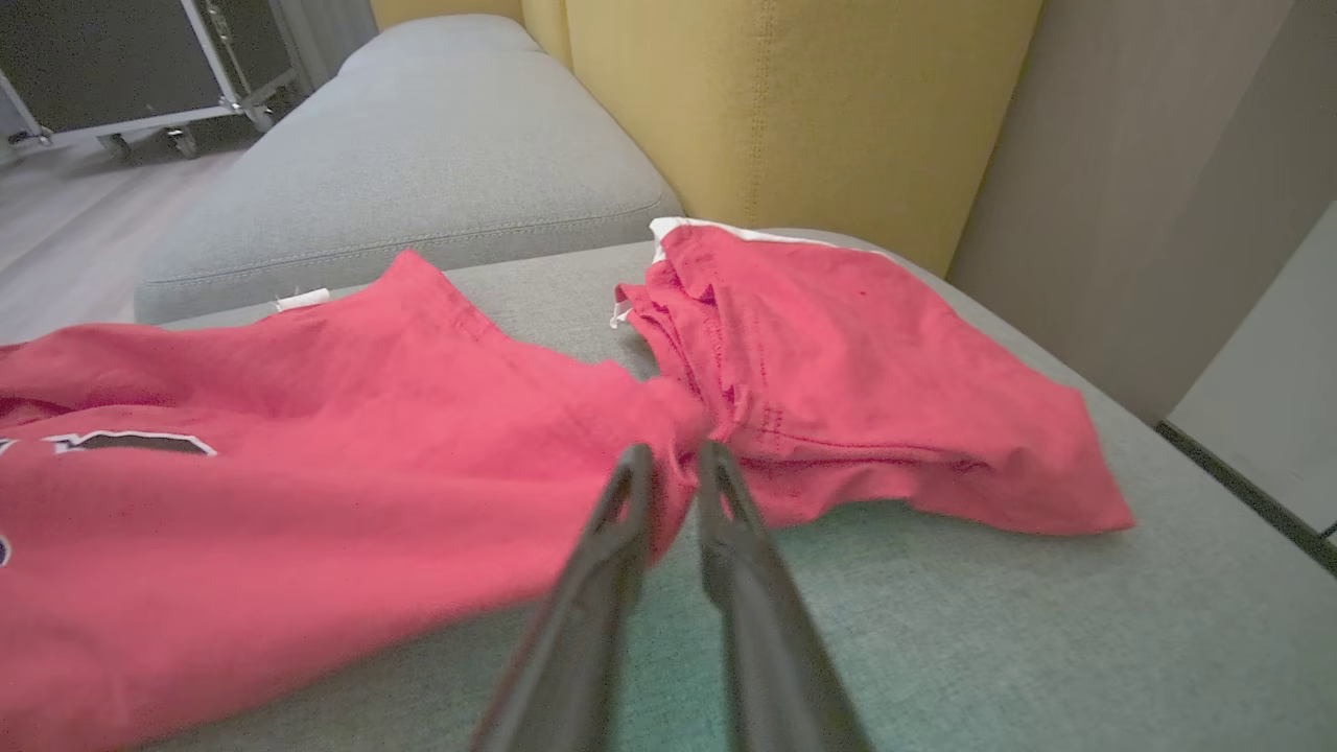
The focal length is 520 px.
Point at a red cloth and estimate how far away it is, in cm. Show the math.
Position in the image: (874, 405)
Edge pixels: (657, 360), (1096, 436)
Size in the image = sqrt((1096 - 657)**2 + (436 - 360)**2) = 446 px
Actual size ~ 15.8 cm
Distance = focal length * actual size / size in the image = 520 * 15.8 / 446 = 18.4 cm
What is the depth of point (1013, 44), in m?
0.458
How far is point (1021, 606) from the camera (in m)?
0.162
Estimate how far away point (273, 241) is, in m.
0.467
